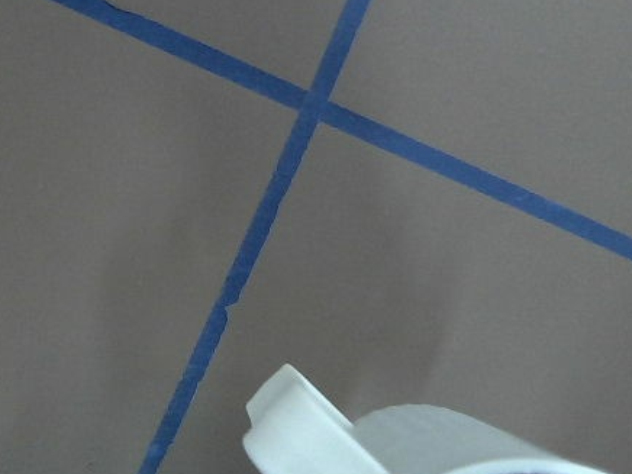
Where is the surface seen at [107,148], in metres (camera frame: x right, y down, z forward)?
(-0.093, -0.040, 0.296)

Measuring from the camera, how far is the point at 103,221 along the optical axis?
0.991 feet

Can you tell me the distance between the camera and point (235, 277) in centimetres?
31.6

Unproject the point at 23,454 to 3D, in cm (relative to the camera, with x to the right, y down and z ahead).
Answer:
(-14.2, 10.6, 31.9)

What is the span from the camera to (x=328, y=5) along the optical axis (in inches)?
11.70

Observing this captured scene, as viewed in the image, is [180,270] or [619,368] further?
[619,368]

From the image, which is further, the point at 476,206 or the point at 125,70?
the point at 476,206

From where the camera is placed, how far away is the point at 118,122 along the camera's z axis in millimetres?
294

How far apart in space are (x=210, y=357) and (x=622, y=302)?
20.6 centimetres

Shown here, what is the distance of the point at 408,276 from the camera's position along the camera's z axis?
12.91 inches

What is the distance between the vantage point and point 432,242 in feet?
1.071

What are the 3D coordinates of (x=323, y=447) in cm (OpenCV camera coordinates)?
(0.2, 4.7, 14.9)

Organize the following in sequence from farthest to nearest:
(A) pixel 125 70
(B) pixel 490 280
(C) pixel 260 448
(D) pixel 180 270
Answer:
1. (B) pixel 490 280
2. (D) pixel 180 270
3. (A) pixel 125 70
4. (C) pixel 260 448

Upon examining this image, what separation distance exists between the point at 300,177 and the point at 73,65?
4.39 inches

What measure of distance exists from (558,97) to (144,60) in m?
0.189

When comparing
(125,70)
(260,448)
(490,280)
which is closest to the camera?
(260,448)

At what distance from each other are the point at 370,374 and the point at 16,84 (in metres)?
0.212

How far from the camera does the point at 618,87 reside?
323 mm

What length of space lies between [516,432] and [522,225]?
0.356 ft

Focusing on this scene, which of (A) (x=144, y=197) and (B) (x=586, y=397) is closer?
(A) (x=144, y=197)

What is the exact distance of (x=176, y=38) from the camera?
11.45 inches

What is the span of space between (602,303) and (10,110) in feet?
0.966

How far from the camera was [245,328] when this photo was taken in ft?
1.057
